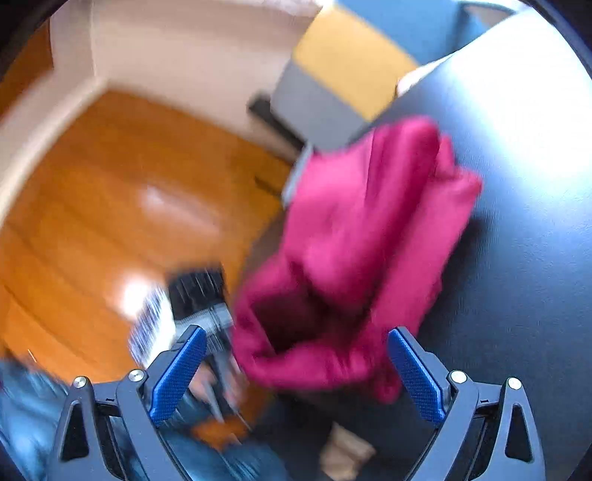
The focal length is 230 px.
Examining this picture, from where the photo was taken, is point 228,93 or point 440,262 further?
point 228,93

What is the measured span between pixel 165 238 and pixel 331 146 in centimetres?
108.9

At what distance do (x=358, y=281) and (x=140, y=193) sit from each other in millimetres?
1543

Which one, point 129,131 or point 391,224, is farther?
point 129,131

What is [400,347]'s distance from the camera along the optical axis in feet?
0.298

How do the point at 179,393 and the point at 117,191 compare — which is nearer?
the point at 179,393

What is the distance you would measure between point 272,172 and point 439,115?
5.012 feet

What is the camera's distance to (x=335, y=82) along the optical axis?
32.44 inches

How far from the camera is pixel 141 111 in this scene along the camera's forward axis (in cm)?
135.7

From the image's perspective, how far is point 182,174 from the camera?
1.381 meters

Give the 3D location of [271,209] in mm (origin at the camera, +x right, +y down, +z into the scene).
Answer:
(-167, -212, 1576)

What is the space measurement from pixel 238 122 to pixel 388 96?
117.2 cm

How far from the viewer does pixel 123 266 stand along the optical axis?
107.8 centimetres

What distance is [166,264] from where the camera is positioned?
47.27 inches

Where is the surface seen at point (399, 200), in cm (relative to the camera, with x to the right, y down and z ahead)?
(7.5, -3.0, 15.5)

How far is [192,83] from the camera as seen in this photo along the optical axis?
126.5 centimetres

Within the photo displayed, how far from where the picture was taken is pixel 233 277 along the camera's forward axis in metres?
1.345
